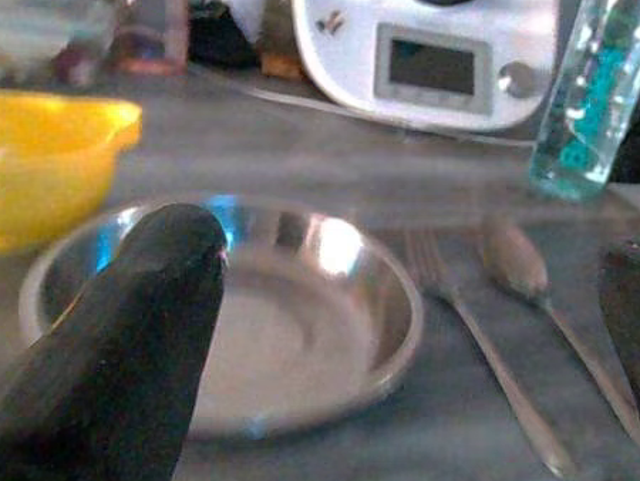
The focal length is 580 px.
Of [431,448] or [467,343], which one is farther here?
[467,343]

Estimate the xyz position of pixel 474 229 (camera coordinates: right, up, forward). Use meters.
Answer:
(0.104, 0.007, 0.380)

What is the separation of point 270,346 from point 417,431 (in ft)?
0.235

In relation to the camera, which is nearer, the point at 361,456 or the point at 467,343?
the point at 361,456

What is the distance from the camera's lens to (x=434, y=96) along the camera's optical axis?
0.566 metres

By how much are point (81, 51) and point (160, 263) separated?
0.488 meters

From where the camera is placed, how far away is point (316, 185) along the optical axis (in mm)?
411

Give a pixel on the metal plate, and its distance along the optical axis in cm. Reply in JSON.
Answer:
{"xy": [270, 310], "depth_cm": 27.6}

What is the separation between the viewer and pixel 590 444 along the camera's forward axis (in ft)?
0.774

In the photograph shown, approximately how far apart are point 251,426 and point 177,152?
10.03 inches

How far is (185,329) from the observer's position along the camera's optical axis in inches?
3.26

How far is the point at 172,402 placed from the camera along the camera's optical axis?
80 millimetres

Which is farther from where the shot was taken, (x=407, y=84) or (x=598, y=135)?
(x=407, y=84)

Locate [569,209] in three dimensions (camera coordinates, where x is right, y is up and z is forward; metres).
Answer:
(0.197, 0.024, 0.439)

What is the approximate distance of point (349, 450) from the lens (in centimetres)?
22.2

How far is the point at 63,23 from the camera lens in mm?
489

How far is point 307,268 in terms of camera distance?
30.4 cm

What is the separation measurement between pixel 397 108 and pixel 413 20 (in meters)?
0.101
